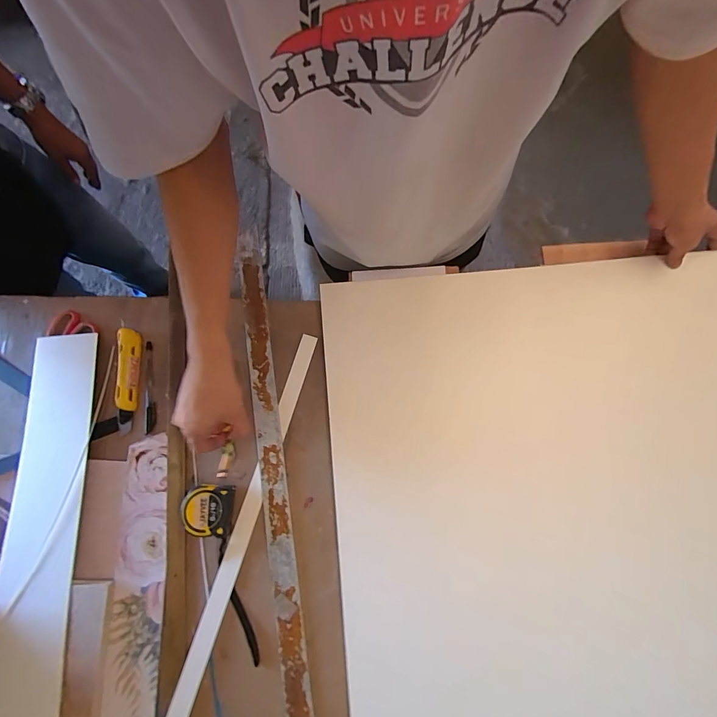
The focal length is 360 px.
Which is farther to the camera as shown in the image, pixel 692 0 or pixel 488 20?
pixel 692 0

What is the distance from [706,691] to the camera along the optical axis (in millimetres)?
501

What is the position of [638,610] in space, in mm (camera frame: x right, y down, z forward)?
(431, 392, 578)

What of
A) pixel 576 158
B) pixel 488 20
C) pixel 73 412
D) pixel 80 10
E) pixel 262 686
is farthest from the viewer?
pixel 576 158

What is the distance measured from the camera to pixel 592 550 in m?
0.650

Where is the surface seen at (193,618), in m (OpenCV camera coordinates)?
(-0.227, 0.355, 0.478)

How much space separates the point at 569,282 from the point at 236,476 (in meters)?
0.745

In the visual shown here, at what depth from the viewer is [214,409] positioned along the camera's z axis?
1.343ft

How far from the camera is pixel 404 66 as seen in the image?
0.233 metres

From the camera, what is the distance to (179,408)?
0.420m

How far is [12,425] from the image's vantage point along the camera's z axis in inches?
20.50

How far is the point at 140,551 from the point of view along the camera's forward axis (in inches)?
19.31

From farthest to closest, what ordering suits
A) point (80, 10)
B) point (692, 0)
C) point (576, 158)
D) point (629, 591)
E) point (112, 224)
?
point (576, 158), point (112, 224), point (629, 591), point (692, 0), point (80, 10)

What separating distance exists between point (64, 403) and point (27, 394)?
0.072m

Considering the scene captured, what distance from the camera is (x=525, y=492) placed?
723 millimetres

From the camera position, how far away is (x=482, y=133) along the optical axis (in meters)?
0.326

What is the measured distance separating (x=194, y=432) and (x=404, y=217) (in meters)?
0.350

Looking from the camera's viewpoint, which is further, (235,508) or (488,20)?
(235,508)

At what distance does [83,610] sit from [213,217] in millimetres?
533

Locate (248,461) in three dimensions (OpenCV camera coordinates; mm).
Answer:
(-166, 155, 529)

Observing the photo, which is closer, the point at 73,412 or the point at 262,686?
the point at 262,686

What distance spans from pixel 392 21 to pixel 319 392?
0.435 metres

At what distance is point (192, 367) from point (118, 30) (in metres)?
0.295
